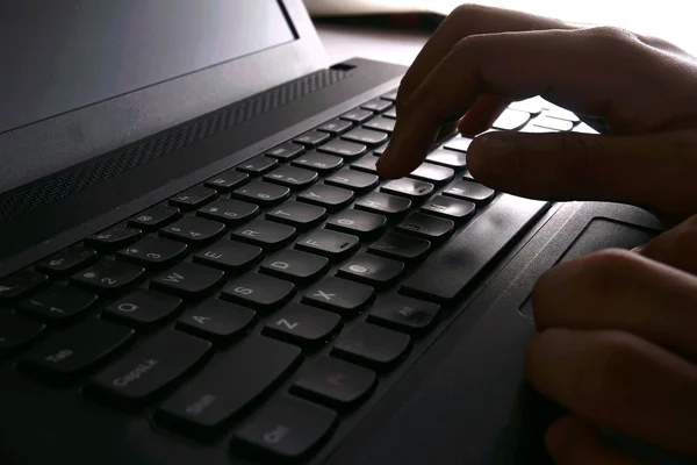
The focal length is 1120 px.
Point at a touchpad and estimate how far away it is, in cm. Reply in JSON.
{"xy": [600, 242], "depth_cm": 31.5}
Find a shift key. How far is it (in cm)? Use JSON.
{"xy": [231, 384], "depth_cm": 24.3}
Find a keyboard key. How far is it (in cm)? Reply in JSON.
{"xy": [473, 250], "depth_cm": 30.3}
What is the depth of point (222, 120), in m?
0.389
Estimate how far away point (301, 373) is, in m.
0.248
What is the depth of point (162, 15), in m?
0.398
